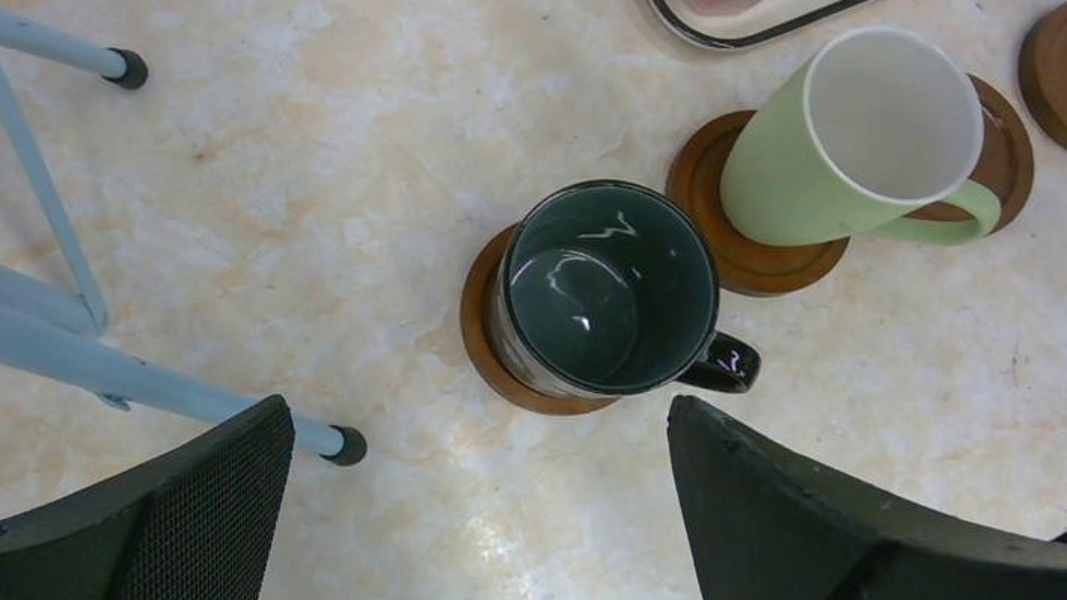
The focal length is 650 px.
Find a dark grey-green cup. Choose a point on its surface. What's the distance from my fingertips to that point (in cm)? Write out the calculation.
Where the fingertips would meet: at (479, 413), depth ≈ 14.9 cm
Dark grey-green cup: at (603, 291), depth ≈ 35.1 cm
Ahead = object depth - fingertip depth = 35.1 - 14.9 = 20.2 cm
Right of the fingertips ≈ 6.7 cm
Down from the fingertips ≈ -3.9 cm
Distance = √(ahead² + right² + down²) = √(20.2² + 6.7² + (-3.9)²) = 21.6 cm
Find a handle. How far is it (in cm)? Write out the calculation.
Pixel: (724, 370)
Opposite edges: (701, 357), (757, 376)
Size in pixels = √((757 - 701)² + (376 - 357)²) = 59 px
Physical size ≈ 2.6 cm
Depth = focal length · physical size / size in pixels = 650 · 2.6 / 59 = 28.6 cm
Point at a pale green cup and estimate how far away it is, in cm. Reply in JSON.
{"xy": [861, 140], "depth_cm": 32.4}
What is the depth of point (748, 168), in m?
0.320
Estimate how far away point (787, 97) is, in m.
0.281
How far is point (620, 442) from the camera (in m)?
0.351
